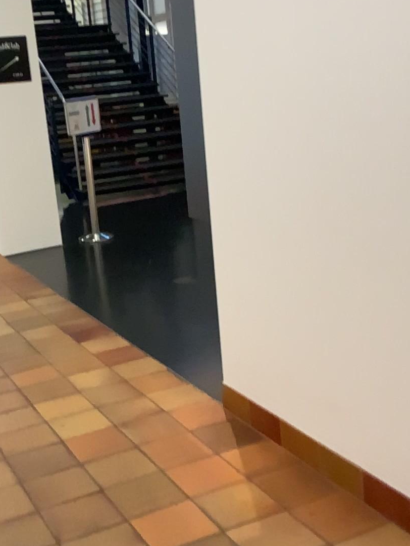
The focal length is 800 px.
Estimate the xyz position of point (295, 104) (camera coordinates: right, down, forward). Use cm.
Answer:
(31, -58, 274)

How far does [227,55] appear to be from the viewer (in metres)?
3.09

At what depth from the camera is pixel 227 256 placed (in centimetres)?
337

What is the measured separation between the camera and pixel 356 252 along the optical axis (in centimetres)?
260

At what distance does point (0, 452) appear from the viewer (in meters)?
3.42

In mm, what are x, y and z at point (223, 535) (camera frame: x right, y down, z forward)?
(60, 874, 2679)

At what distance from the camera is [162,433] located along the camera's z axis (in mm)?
3482

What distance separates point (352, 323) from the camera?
2.69m

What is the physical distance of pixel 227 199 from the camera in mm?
3296

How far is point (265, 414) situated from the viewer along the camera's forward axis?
11.2ft

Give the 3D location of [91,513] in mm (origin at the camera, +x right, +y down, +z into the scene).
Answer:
(-411, 867, 2874)

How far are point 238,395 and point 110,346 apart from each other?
4.43 feet

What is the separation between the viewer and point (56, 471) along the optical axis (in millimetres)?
3209
